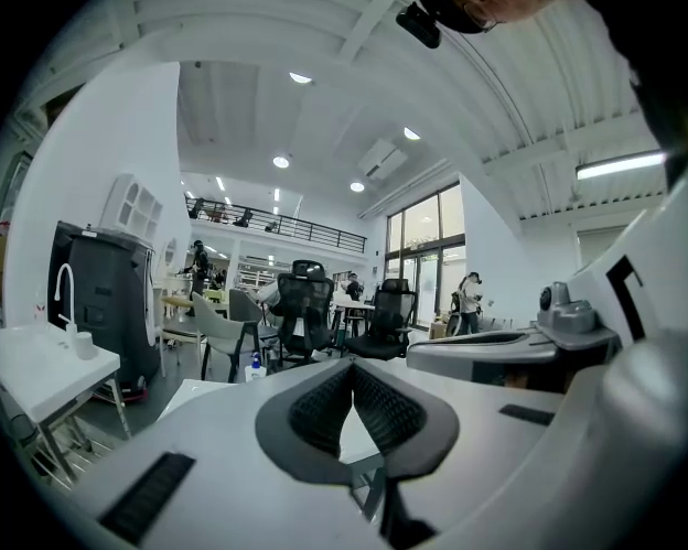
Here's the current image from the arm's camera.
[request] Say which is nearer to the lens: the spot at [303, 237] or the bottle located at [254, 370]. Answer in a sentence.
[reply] Checking the spot at [303, 237] against the bottle located at [254, 370], the one with less depth is the bottle located at [254, 370].
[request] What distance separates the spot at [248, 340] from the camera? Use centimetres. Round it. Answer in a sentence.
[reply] The spot at [248, 340] appears at a camera distance of 110 cm.
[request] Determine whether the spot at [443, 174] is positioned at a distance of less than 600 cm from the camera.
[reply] Yes.
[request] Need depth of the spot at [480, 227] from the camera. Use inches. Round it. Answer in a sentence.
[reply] The z-distance from the camera to the spot at [480, 227] is 118 in.
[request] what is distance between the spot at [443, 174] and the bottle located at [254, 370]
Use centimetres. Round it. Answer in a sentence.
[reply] In the real scene, the spot at [443, 174] and the bottle located at [254, 370] are separated by 565 cm, point to point.
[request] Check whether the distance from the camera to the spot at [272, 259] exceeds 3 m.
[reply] Yes.
